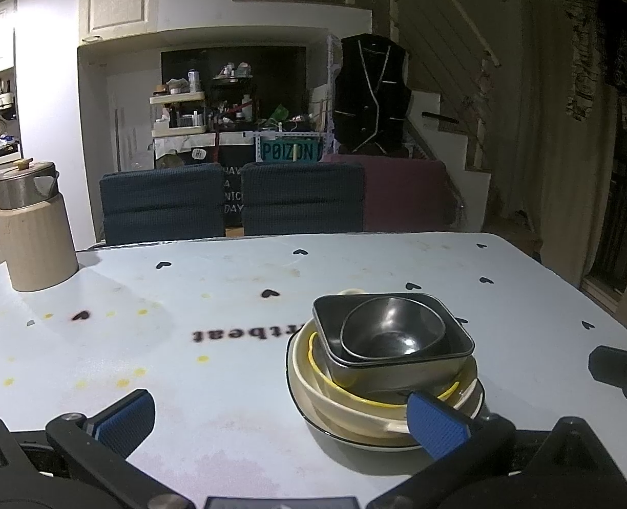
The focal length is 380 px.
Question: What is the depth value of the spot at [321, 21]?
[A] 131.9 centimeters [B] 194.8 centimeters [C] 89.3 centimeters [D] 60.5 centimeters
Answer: B

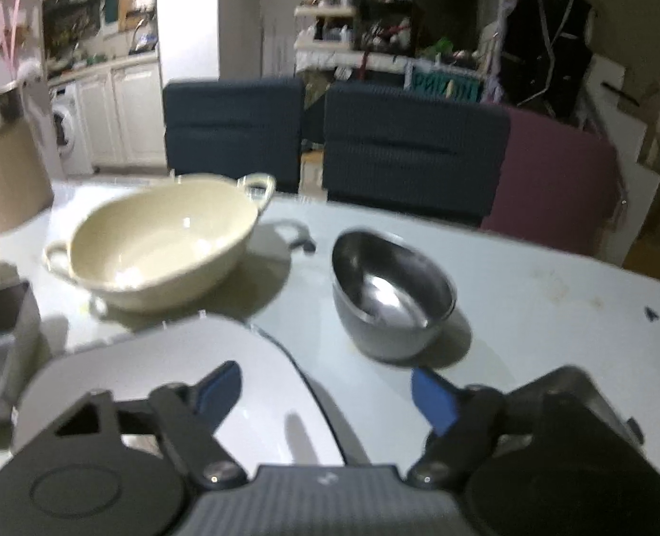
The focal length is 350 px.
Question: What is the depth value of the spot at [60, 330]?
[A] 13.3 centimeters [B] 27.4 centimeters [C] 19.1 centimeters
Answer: B

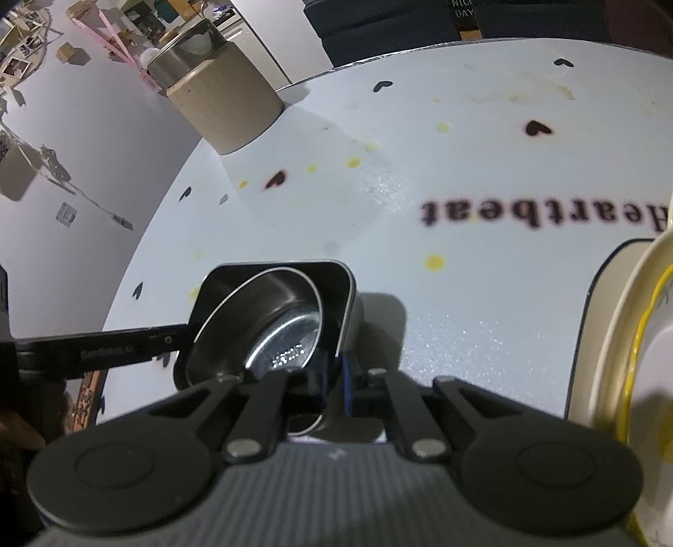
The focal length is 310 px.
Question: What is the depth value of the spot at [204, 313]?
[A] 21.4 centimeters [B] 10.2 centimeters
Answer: A

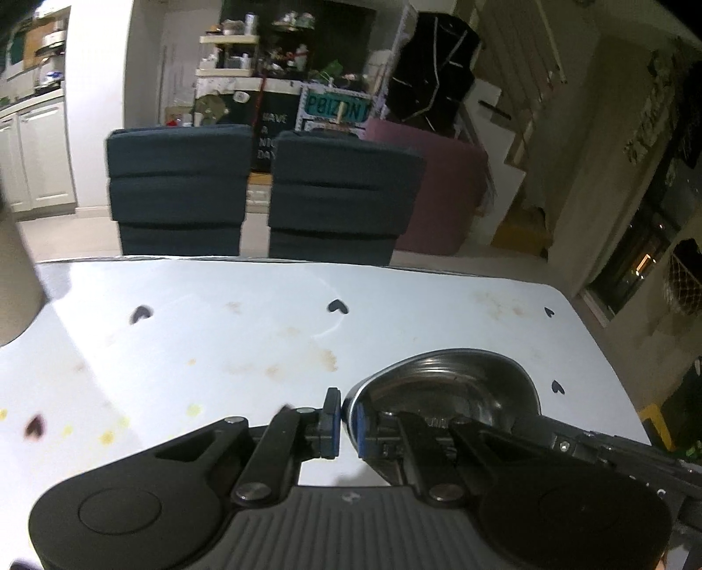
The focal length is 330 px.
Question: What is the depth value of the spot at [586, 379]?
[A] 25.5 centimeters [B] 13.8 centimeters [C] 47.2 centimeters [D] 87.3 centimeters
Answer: C

